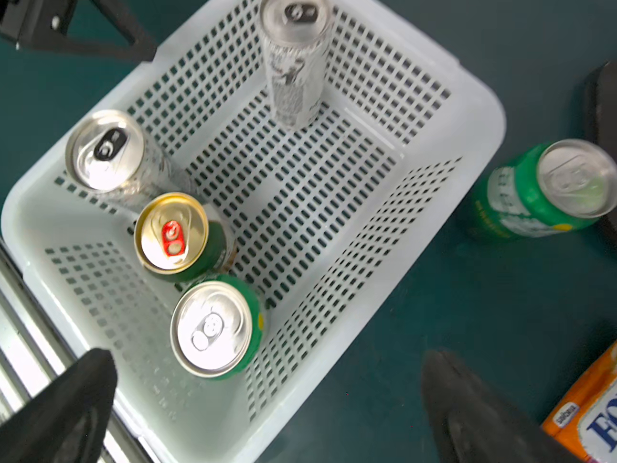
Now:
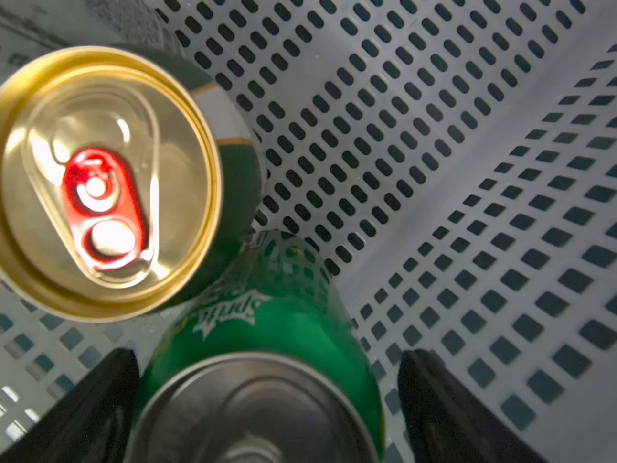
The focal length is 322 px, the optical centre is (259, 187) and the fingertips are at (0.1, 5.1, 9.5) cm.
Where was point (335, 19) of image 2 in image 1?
[272, 173]
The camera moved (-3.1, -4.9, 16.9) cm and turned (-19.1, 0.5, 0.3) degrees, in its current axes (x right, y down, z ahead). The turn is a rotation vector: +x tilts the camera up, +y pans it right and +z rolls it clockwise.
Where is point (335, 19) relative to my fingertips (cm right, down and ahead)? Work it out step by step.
In image 1: (272, 173)
Lens distortion: small
With the camera's turn undone = (272, 173) rotated by (19.1, -0.5, -0.3) degrees = (270, 60)
Parallax in x = 270 - 335 = -65 px
Pixels from centre = 270 - 259 = 11 px
Depth = (focal length * move right - pixels from centre * move ahead) / parallax = (322 * (-3.1) - 11 * 16.9) / (-65) = (-998.2 - 185.9) / (-65) = -1184.1 / (-65) = 18.2 cm
Right of the camera: about 4.3 cm
Down from the camera: about -8.8 cm
From the fingertips = (right, down, depth) - fingertips = (4.3, -8.8, 18.2) - (0.1, 5.1, 9.5) = (4.2, -13.9, 8.7) cm
If I closed now, would that point be between the fingertips? no
